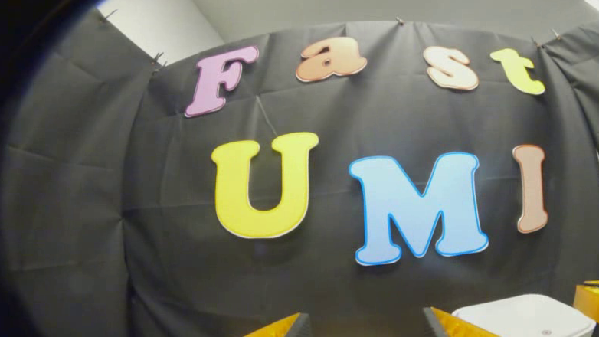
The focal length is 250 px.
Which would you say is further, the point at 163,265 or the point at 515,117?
the point at 163,265

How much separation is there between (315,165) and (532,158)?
0.673 m

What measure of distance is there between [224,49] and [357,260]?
1.069 m

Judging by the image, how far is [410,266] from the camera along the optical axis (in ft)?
1.788

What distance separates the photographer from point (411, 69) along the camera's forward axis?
2.251ft

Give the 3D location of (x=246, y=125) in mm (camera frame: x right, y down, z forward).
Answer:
(-176, -157, 777)

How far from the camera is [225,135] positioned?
787 mm

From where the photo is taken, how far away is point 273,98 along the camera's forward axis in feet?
2.555

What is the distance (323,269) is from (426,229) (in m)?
0.302

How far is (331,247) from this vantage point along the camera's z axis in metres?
0.609

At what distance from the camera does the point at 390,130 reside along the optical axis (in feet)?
2.144

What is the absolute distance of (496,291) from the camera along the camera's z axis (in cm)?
43.1

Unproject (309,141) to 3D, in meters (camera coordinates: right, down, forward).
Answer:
(0.027, -0.089, 0.704)

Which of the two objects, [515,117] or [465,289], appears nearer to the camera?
[465,289]

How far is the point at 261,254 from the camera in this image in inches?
25.49

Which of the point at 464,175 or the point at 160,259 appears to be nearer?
the point at 464,175

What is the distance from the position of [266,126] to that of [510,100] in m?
0.811

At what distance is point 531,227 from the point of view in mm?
439

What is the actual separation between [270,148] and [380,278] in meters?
0.523

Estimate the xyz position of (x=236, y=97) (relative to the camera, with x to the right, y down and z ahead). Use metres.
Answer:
(-0.233, -0.284, 0.821)

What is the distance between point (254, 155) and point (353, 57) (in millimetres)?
492
